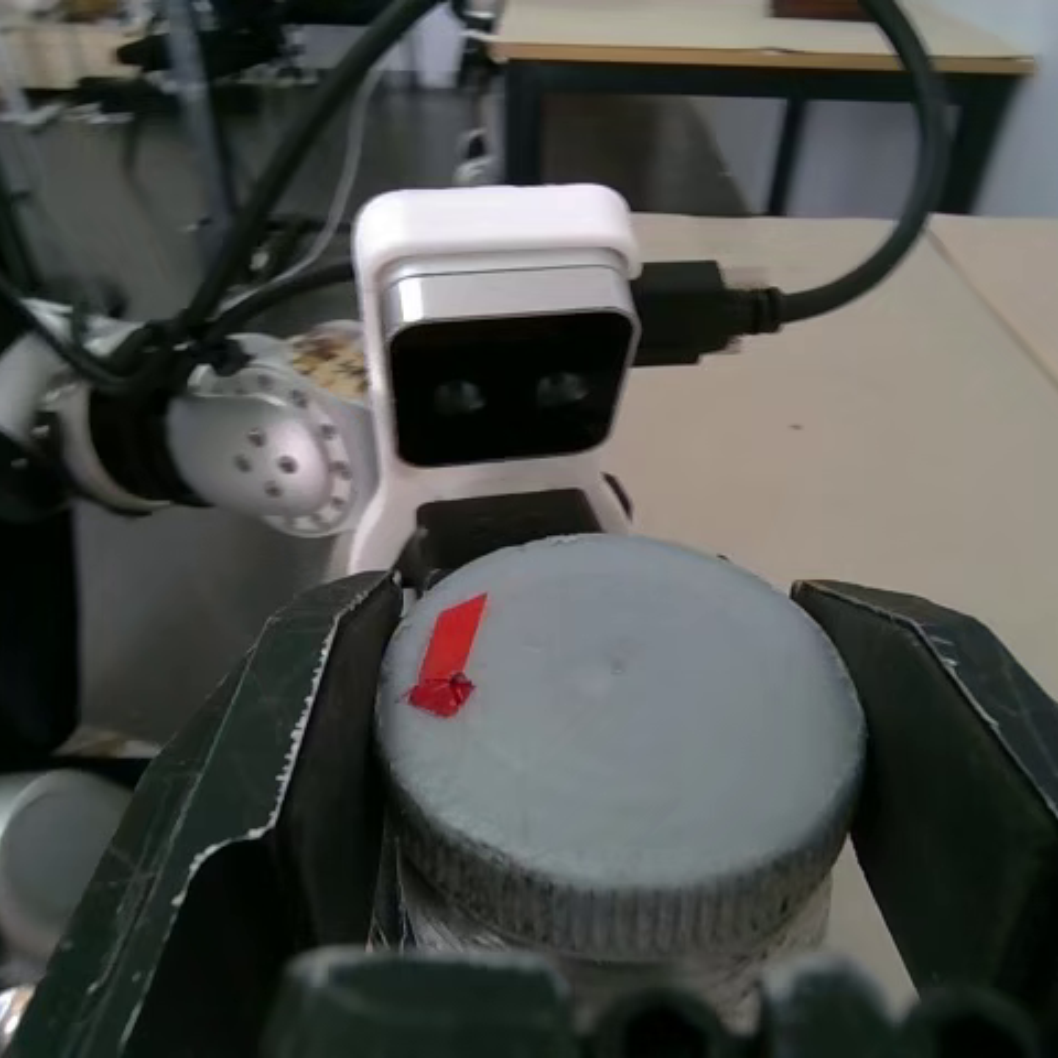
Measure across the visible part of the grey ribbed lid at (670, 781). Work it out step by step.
Actual size: about 4.3 cm
Opposite edges: (375, 710), (849, 824)
Size in the image = sqrt((849 - 375)^2 + (824 - 710)^2) = 488 px
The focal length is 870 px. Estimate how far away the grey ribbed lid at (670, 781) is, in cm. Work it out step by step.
Depth = focal length * actual size / size in the image = 870 * 4.3 / 488 = 7.7 cm
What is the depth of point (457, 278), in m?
0.138
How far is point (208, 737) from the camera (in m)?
0.067
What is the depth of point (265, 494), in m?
0.278
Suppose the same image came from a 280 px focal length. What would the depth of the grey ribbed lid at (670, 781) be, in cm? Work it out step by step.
Depth = focal length * actual size / size in the image = 280 * 4.3 / 488 = 2.5 cm
